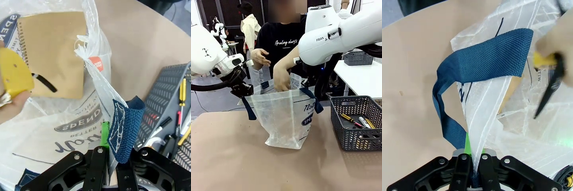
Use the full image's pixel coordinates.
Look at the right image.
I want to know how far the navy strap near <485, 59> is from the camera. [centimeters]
12.7 cm.
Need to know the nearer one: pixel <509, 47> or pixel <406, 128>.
Pixel <509, 47>.
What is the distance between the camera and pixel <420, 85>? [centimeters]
26.2 cm.
